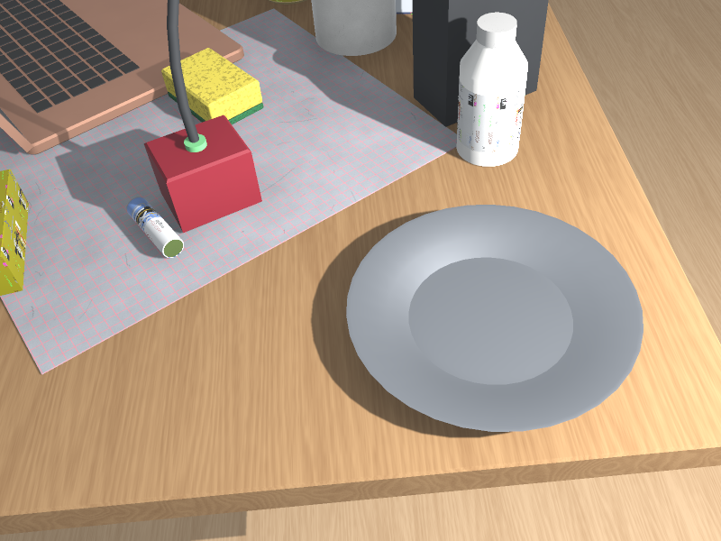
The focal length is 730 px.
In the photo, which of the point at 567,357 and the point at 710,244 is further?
the point at 710,244

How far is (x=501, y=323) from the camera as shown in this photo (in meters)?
0.51

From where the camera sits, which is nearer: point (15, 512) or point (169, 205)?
point (15, 512)

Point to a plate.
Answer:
[495,317]

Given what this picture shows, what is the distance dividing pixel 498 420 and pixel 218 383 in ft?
0.62

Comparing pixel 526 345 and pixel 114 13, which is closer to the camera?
pixel 526 345

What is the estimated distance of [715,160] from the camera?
1534 millimetres

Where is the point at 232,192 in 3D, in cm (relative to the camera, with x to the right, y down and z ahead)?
(-10.3, -6.3, 59.1)

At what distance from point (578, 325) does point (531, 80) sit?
28.0 cm

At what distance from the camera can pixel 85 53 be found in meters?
0.77

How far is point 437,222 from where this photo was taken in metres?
0.56

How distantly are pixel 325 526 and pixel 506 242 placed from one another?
25.75 inches

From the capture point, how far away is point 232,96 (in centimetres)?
67.4

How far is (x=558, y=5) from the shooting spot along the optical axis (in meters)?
2.00

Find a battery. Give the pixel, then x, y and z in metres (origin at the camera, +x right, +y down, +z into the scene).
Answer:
[155, 227], at (-0.161, -0.034, 0.576)

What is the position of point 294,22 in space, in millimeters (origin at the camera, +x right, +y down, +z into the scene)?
(-74, -277, 817)

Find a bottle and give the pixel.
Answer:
[491, 93]

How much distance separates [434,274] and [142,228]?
23.6 centimetres

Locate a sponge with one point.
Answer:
(216,87)

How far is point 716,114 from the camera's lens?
163.8 cm

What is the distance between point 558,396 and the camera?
45.7 centimetres
